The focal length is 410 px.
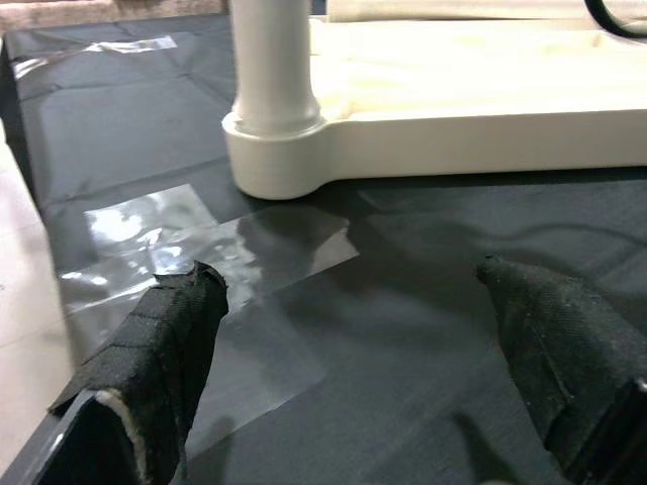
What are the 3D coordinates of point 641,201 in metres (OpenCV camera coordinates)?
(0.165, -0.024, 0.209)

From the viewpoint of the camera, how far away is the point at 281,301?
6.36 inches

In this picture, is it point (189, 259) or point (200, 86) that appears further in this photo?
point (200, 86)

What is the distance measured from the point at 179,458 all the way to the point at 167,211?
151 millimetres

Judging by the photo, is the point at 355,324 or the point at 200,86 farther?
the point at 200,86

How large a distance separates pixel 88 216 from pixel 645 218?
0.28 m

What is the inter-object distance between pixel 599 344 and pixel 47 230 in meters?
0.23

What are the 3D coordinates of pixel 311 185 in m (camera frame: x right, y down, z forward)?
(-0.005, -0.033, 0.221)

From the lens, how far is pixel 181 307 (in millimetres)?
79

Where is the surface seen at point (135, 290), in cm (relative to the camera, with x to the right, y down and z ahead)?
(-7.7, 1.8, 17.2)

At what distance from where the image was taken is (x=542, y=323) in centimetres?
7.8

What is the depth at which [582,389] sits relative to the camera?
67 millimetres

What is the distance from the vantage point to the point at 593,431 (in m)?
0.07

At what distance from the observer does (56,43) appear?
20.15 inches

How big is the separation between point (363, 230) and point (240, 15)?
10.9cm

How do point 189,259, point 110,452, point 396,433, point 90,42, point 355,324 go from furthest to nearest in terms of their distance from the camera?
point 90,42 → point 189,259 → point 355,324 → point 396,433 → point 110,452

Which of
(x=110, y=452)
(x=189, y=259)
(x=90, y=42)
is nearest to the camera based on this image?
(x=110, y=452)

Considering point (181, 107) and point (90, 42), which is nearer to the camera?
point (181, 107)

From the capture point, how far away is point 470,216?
202 mm

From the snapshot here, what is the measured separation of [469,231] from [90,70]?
1.328ft

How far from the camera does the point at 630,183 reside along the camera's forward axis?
22.3 centimetres

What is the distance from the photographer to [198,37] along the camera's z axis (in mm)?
511

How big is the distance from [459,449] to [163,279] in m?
0.09
